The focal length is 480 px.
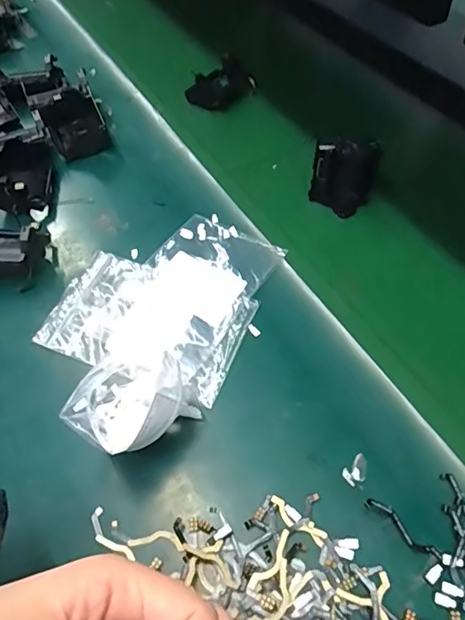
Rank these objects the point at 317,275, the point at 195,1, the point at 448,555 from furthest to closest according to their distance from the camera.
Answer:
the point at 195,1 > the point at 317,275 > the point at 448,555

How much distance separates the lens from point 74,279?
0.400 m

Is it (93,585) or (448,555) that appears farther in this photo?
(448,555)

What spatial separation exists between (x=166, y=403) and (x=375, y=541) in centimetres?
14.6

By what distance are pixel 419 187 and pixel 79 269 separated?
0.493 metres

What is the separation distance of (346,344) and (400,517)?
4.76 inches

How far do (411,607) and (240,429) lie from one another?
138mm

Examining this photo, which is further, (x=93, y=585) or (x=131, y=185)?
(x=131, y=185)

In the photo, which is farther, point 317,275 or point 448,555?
point 317,275

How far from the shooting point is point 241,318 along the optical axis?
0.373 metres

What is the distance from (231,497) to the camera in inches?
11.76

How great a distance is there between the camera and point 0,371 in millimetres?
360

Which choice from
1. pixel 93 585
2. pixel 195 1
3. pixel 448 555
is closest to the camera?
pixel 93 585

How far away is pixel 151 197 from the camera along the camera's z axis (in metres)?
0.468

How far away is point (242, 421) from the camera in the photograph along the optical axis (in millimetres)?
329

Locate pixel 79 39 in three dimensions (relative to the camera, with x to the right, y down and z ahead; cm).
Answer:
(-19.8, -35.0, 62.2)

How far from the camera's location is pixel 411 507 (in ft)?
0.949

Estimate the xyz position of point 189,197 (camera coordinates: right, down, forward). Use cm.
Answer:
(-4.1, -10.8, 46.0)

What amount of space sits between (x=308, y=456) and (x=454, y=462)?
92 mm

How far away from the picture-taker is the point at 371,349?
1.238ft

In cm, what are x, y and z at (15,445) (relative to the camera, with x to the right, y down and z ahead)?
(-14.9, 9.3, 33.0)

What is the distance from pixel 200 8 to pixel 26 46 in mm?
522

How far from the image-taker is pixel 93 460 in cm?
32.3
